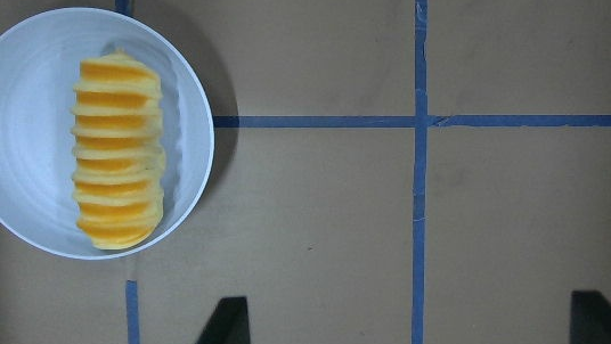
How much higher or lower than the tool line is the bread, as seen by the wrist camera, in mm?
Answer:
Target offset 3 mm up.
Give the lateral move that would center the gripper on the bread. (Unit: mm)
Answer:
It comes to 200 mm left.
